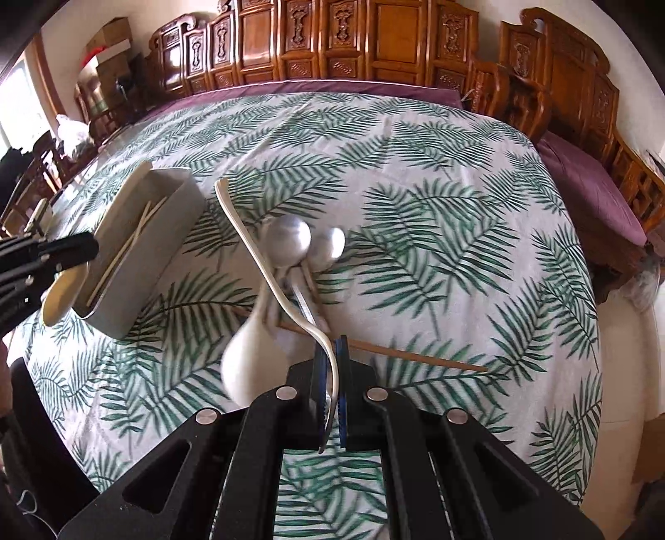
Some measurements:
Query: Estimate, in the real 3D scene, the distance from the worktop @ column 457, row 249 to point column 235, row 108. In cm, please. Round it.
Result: 60 centimeters
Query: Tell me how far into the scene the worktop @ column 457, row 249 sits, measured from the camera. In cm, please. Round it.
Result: 23 centimeters
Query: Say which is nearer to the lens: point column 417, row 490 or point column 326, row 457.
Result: point column 417, row 490
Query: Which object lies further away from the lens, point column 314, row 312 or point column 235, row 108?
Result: point column 235, row 108
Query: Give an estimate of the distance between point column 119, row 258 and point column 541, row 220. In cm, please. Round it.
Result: 57 centimeters
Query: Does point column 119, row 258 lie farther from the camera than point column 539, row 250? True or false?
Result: true
